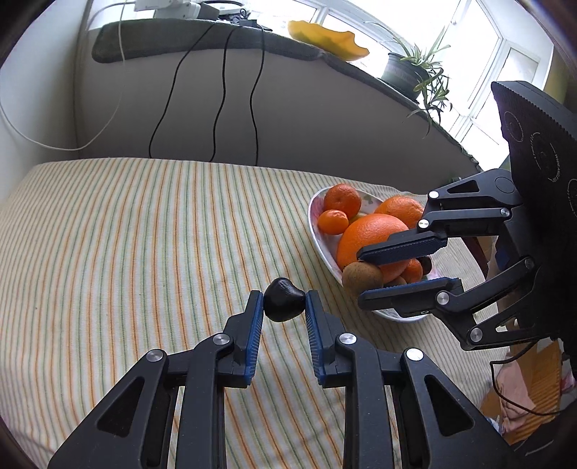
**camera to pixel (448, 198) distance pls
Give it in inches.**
5 inches

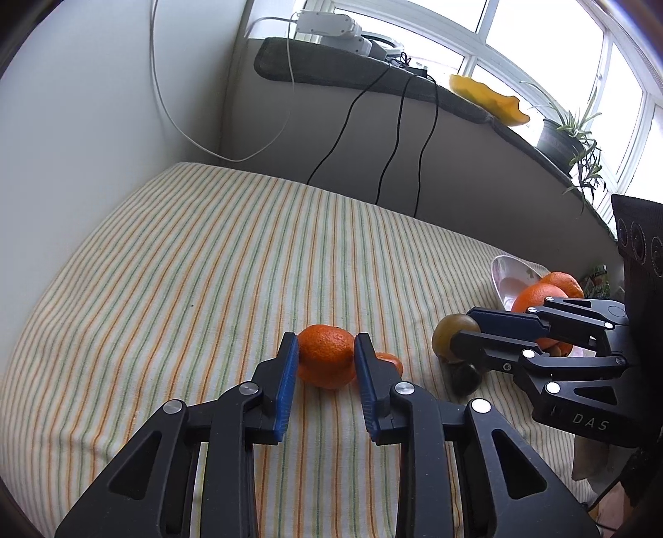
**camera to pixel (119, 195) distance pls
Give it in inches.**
8 inches

